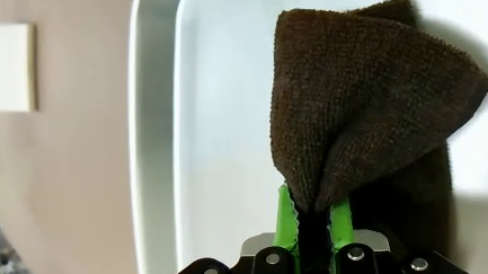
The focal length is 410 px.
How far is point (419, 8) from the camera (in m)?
0.17
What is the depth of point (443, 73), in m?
0.13
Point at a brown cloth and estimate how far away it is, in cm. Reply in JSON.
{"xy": [372, 93], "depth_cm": 12.9}
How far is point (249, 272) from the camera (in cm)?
10.1
